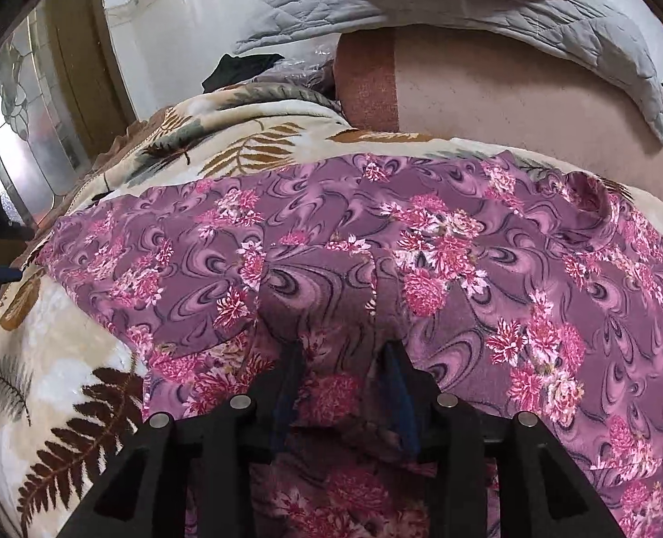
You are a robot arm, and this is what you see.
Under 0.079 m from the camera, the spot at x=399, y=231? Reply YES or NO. NO
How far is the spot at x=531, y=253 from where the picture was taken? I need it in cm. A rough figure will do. 13 cm from the camera.
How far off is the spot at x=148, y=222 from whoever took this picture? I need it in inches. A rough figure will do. Estimated at 8 in.
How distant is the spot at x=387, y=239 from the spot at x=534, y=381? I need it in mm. That's roughly 105 mm.
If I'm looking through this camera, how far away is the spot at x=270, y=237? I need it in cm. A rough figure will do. The depth is 17 cm.
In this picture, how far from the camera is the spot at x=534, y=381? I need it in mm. Roughly 88 mm from the viewpoint.
